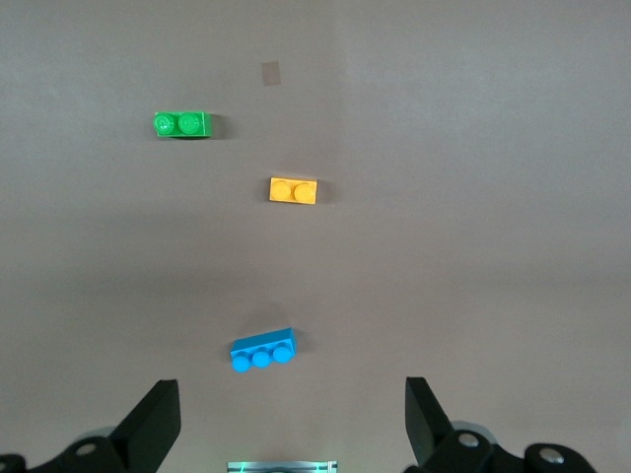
Prompt: Hit the green brick at pixel (170, 123) sideways toward the nearest side edge of the frame. Which way is that, right or left?
Response: Left.

Prompt: If one sentence says the green brick at pixel (170, 123) is not left of centre and another says the green brick at pixel (170, 123) is not right of centre, which sentence is correct, the second or the first?
Response: The second.

